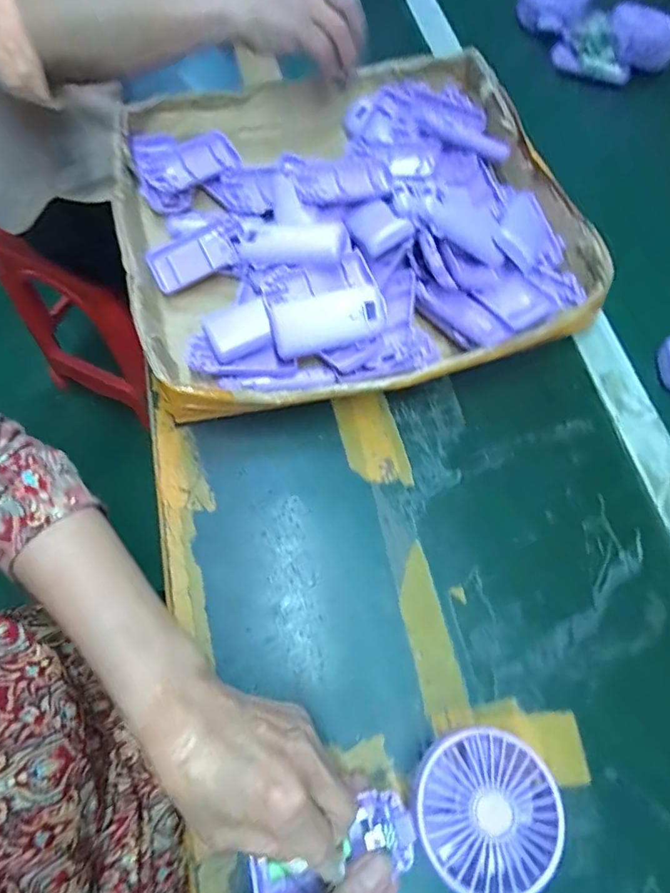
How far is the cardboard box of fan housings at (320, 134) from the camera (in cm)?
48.0
